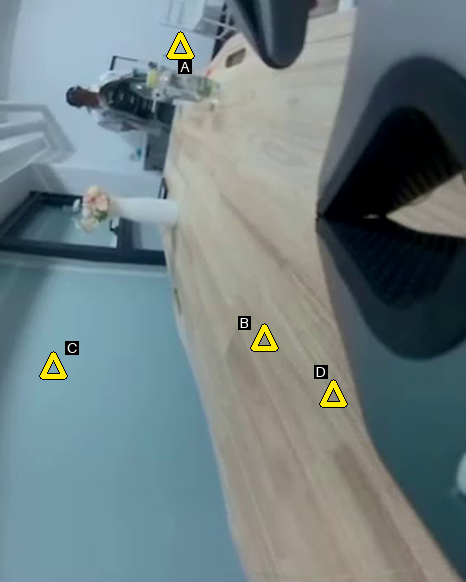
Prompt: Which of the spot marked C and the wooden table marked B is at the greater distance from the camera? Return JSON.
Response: {"result": "spot marked C"}

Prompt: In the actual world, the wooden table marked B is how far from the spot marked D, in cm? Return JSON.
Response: {"result_cm": 13.0}

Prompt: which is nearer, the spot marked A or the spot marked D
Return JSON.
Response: {"result": "spot marked D"}

